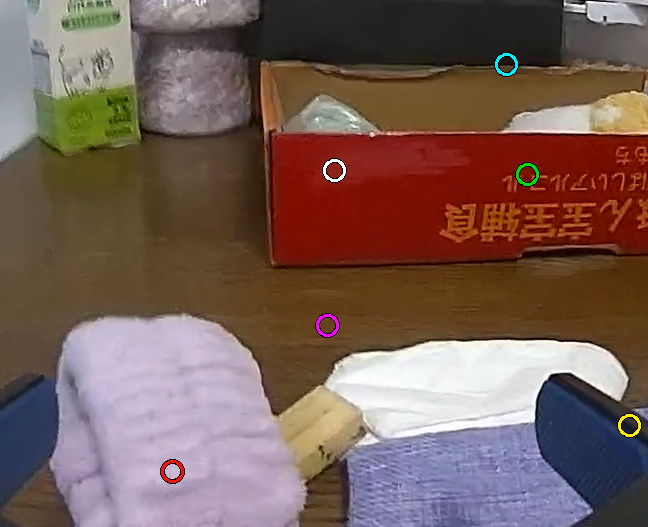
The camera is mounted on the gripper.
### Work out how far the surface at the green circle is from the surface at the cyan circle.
Roughly 273 mm

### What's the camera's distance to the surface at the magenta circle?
Roughly 330 mm

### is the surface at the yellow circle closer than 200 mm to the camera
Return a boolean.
True

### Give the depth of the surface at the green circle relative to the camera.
Roughly 371 mm

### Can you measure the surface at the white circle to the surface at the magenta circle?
Roughly 79 mm

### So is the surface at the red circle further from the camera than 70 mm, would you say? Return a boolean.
True

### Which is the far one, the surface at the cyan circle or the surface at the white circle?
The surface at the cyan circle

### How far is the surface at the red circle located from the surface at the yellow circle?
Roughly 109 mm

